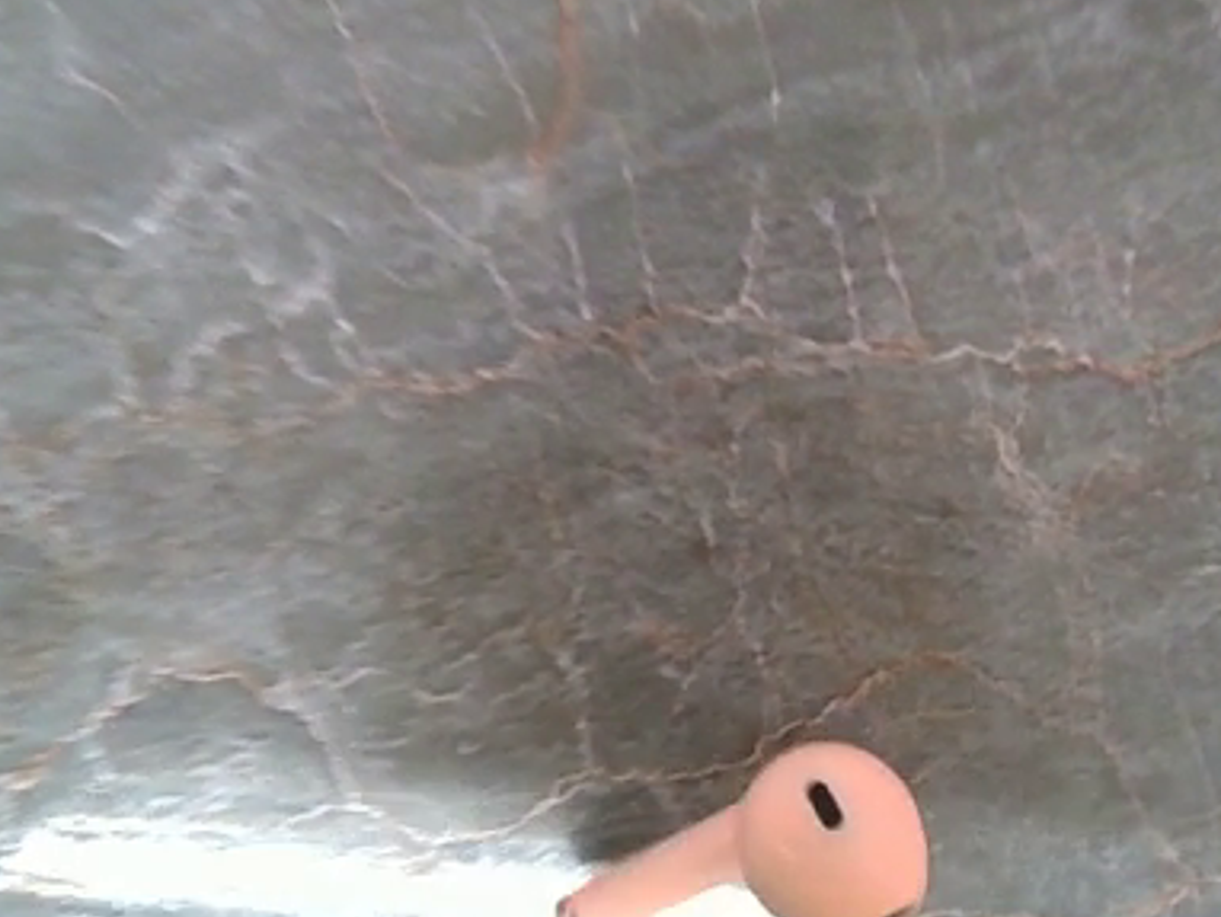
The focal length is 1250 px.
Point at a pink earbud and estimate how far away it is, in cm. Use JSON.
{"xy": [826, 841], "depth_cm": 10.3}
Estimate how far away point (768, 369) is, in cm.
10.8
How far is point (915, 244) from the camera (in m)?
0.105
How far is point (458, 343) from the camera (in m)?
0.110
